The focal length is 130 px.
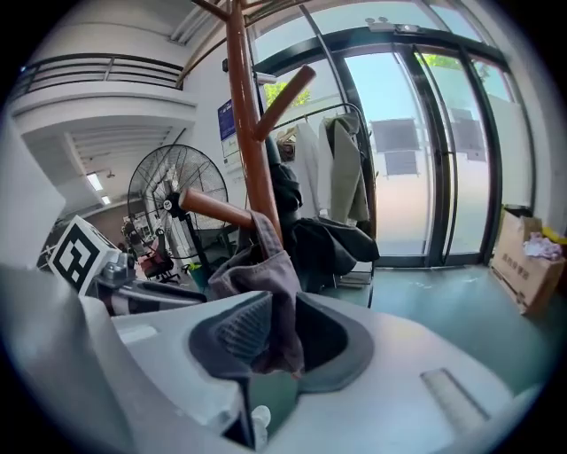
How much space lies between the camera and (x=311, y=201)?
81.5cm

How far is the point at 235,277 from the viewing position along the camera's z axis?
11.6cm

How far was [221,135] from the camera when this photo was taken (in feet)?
4.206

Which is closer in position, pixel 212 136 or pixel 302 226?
pixel 302 226

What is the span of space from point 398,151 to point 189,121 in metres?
2.604

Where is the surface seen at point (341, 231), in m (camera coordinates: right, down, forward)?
(0.078, 0.005, 0.178)

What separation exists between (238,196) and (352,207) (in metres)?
1.202

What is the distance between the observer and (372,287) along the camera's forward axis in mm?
880

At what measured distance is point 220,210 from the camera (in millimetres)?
121

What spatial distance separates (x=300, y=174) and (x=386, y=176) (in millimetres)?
862

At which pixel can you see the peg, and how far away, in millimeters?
(213, 208), 107 millimeters

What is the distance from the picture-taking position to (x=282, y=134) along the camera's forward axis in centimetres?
94.0

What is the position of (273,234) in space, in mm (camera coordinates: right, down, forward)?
(-12, 6, 130)

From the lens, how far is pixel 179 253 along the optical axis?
1936mm

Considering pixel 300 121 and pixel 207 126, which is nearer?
pixel 300 121

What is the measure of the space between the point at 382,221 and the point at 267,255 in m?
1.406

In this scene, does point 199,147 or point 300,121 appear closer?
point 300,121

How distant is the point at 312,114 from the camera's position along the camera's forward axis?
0.818m
